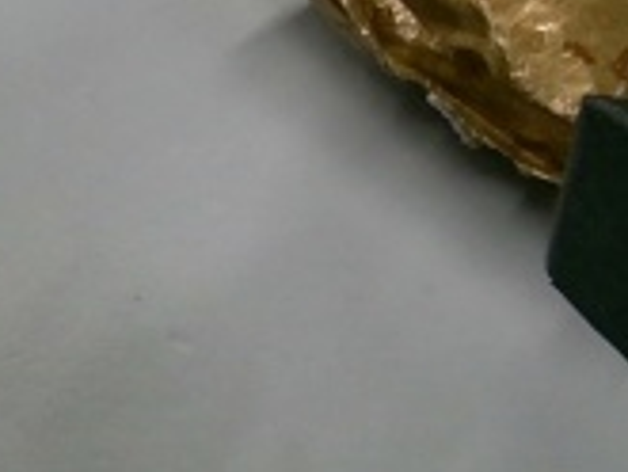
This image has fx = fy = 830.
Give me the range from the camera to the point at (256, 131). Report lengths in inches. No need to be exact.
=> 6 inches
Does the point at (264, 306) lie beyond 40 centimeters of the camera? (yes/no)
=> No
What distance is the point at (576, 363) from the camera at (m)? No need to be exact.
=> 0.15 meters
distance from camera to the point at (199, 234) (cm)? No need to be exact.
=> 15 centimeters
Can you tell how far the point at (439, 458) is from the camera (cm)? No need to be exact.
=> 14 centimeters
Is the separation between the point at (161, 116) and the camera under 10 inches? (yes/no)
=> Yes
